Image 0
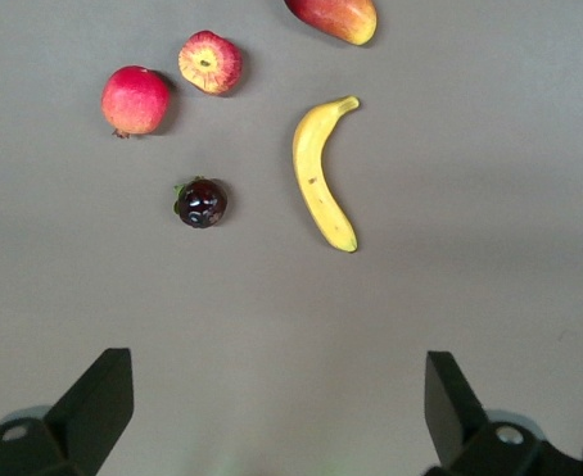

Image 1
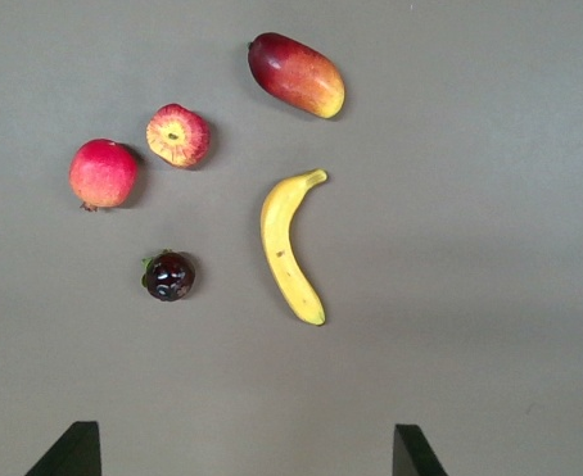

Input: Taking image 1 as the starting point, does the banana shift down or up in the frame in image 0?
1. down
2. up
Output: 2
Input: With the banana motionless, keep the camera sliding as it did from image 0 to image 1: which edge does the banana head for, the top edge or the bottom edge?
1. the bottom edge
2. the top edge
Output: 1
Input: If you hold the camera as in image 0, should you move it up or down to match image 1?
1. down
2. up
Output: 2
